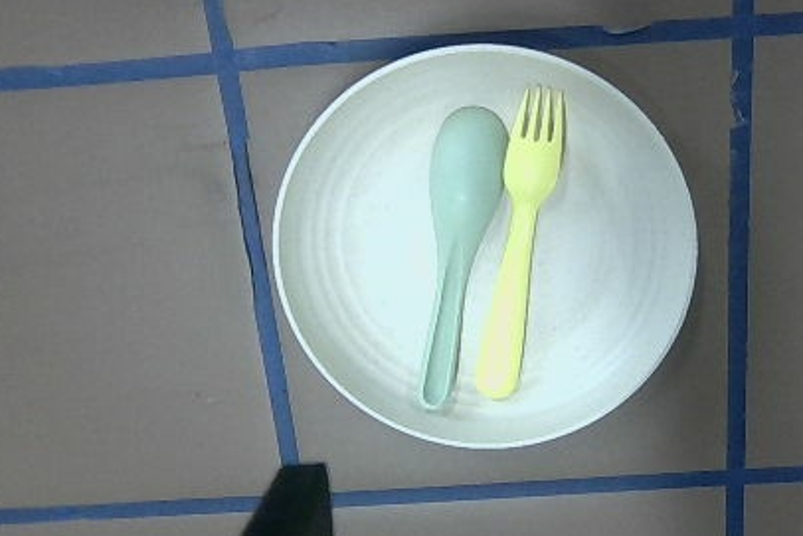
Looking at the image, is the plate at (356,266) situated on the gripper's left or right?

Left.

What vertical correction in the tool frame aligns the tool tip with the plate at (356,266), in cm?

Down 2.7 centimeters.

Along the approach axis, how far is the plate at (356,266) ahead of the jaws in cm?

30.3 centimeters.

